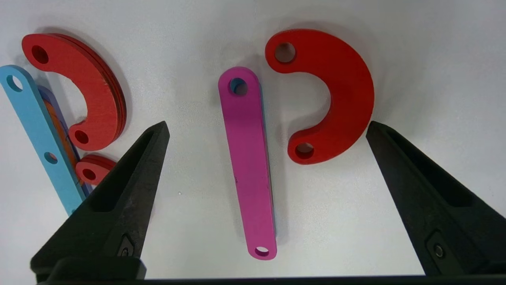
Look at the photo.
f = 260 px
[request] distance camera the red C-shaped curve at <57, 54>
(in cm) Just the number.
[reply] 13.4
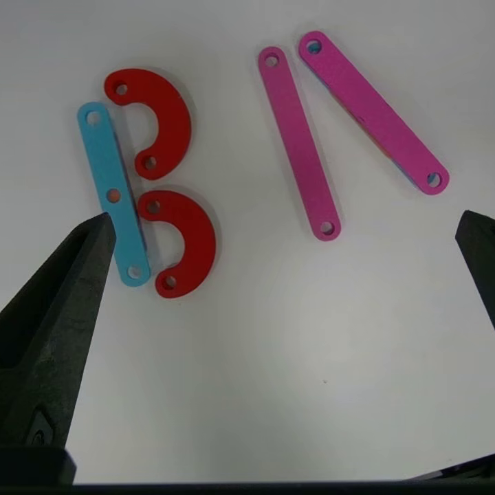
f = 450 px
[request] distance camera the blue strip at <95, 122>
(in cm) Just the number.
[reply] 28.4
